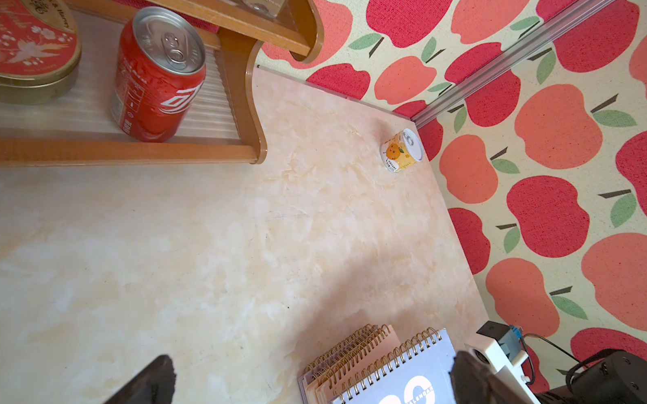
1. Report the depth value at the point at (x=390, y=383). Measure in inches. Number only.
11
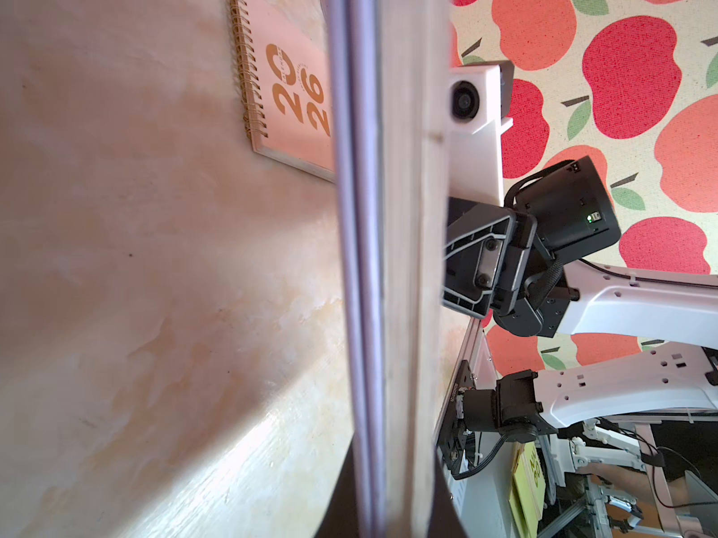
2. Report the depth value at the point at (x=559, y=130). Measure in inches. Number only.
23
